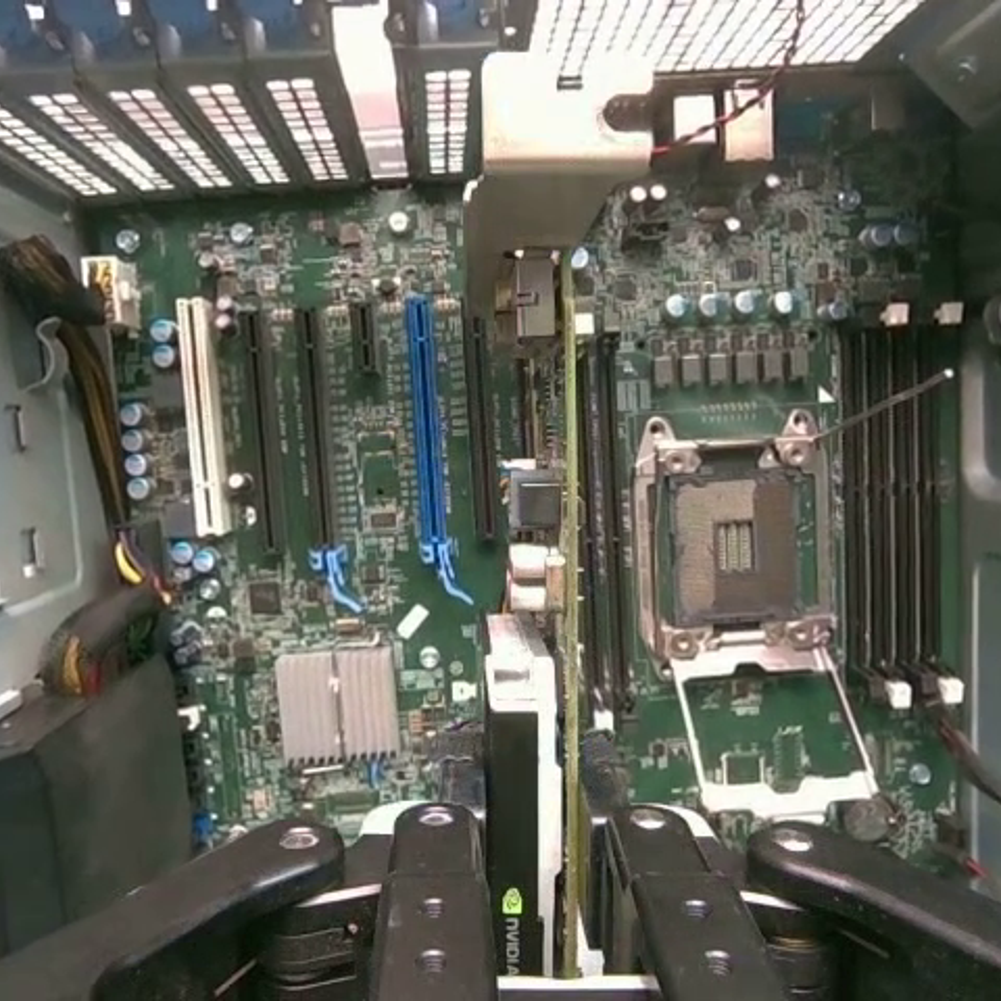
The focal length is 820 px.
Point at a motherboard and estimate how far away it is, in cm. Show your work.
Position in the image: (347, 457)
Edge pixels: (166, 544), (954, 481)
Span in the image = sqrt((954 - 166)**2 + (544 - 481)**2) = 791 px
Physical span ~ 30.7 cm
Distance from the camera = focal length * physical span / span in the image = 820 * 30.7 / 791 = 31.8 cm
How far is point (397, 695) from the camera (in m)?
0.32
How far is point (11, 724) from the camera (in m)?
0.22
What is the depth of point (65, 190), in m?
0.28
